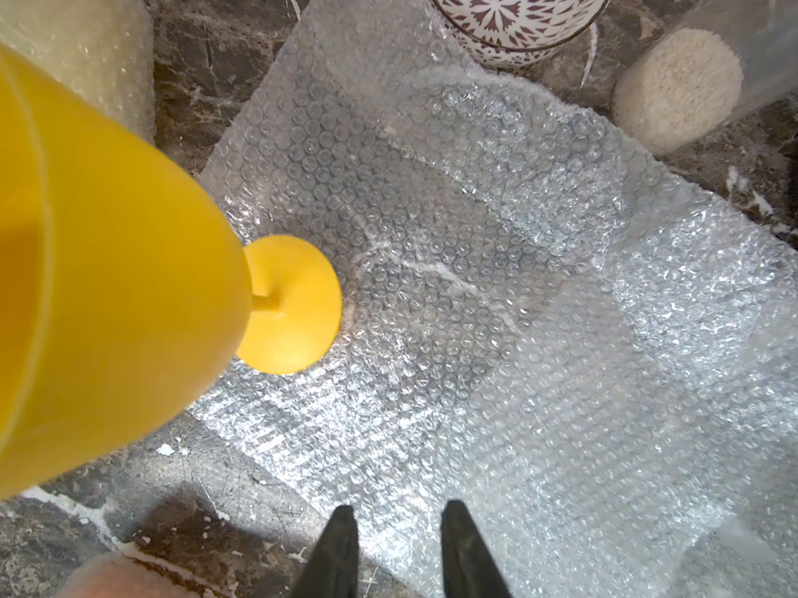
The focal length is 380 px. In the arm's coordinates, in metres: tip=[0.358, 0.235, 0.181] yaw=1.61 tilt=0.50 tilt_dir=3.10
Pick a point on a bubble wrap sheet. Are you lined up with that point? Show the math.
Bubble wrap sheet: pixel (596, 363)
Where the gripper would land: (389, 394)
Gap right in the image ≈ 0.141 m
Gap up in the image ≈ 0.019 m
Image right, in the arm's axes = (cos(yaw), sin(yaw)) = (cos(1.61), sin(1.61)) = (-0.039, 0.999)
Image up, in the arm's axes = (-sin(yaw), cos(yaw)) = (-0.999, -0.039)
Move = gap right · image right + gap up · image up = 0.141 · (-0.039, 0.999) + 0.019 · (-0.999, -0.039) = (-0.024, 0.140) m
New position = tip + move = (0.358, 0.235) + (-0.024, 0.140) = (0.334, 0.375) m
Length of the move = √((-0.024)² + 0.140²) = 0.142 m
Lined up (within 0.02 m)? 0.142 ≥ 0.02, so no
